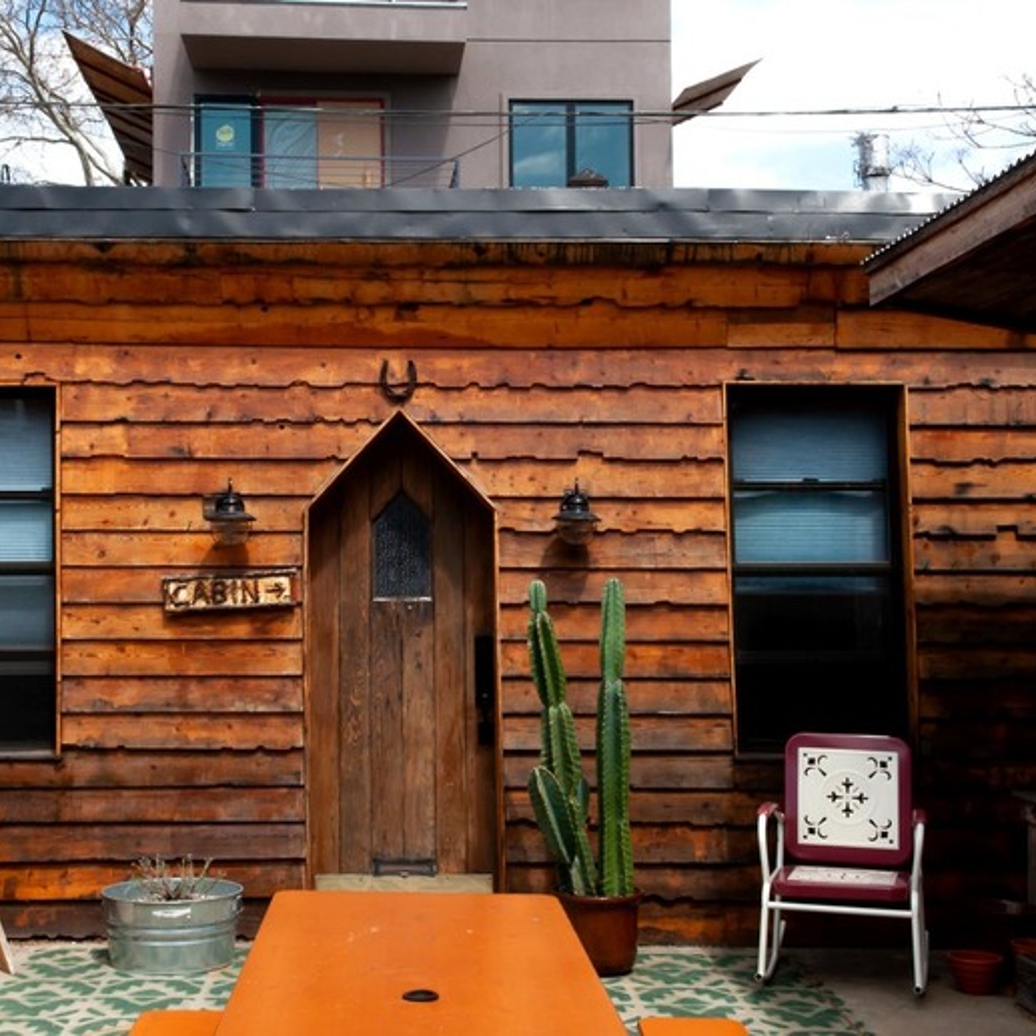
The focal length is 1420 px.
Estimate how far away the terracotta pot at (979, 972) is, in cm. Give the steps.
Endpoints: (947, 961), (1005, 961)
Actual size ≈ 22.3 cm
Apparent size = 1005 − 947 = 58 px
Depth = focal length × actual size ÷ apparent size = 1420 × 22.3 ÷ 58 = 546.0 cm
